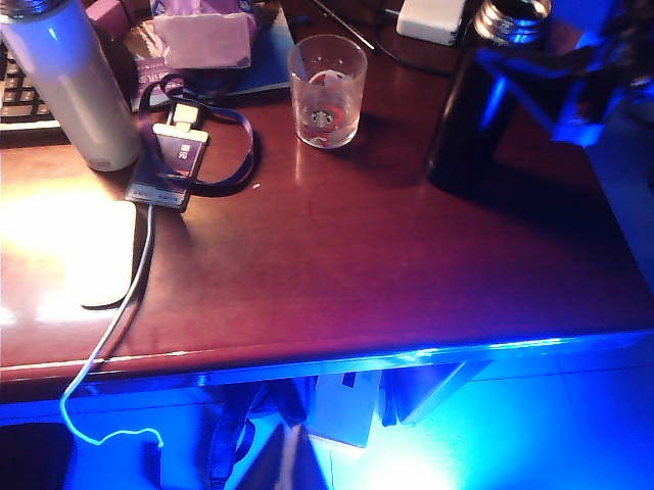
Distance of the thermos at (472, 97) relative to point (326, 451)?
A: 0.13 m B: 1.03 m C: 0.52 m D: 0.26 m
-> B
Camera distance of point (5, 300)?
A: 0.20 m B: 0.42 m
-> B
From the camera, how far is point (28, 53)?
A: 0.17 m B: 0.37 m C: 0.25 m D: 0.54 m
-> B
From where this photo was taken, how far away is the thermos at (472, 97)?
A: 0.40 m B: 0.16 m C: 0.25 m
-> A
